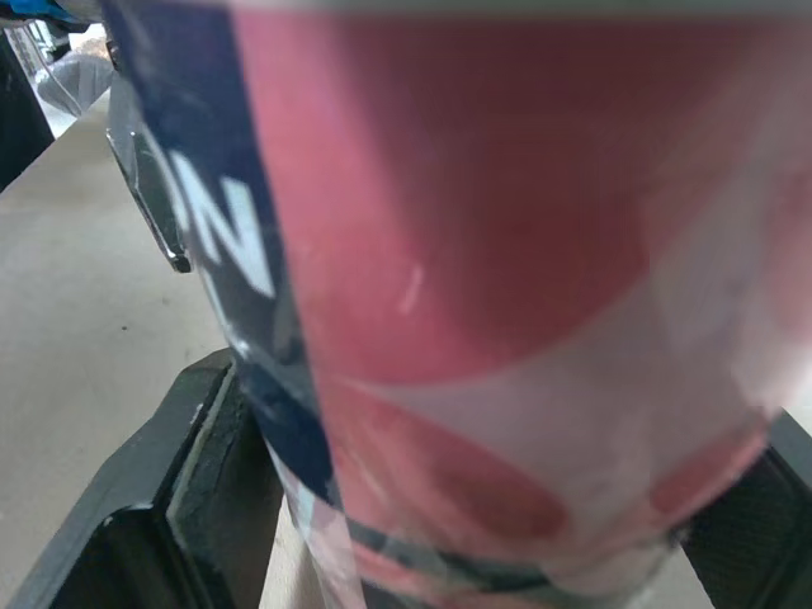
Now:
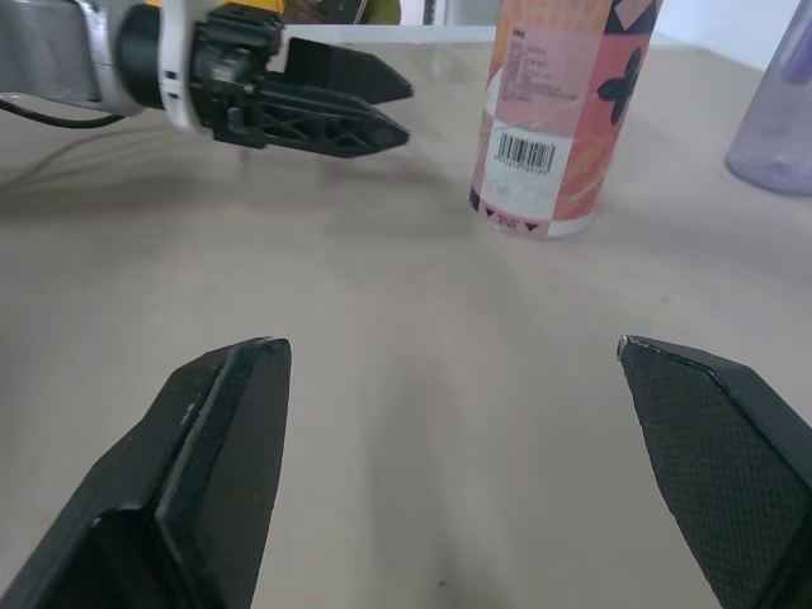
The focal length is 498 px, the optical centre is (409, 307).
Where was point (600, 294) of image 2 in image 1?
out of view
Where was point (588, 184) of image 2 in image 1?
out of view
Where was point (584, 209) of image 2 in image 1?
out of view
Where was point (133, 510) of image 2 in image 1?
on the gripper
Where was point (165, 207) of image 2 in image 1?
hidden
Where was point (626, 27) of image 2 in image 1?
out of view
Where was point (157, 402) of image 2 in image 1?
on the gripper
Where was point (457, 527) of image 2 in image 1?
out of view
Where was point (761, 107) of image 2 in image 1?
out of view
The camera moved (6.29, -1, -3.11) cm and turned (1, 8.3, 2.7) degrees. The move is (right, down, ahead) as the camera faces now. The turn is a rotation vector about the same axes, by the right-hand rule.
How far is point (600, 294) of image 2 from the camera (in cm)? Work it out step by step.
Match in image 1: out of view, so can't triangulate
Estimated depth ≈ 21.9 cm
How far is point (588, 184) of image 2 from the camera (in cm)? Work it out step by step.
Match in image 1: out of view, so can't triangulate
Estimated depth ≈ 24.0 cm
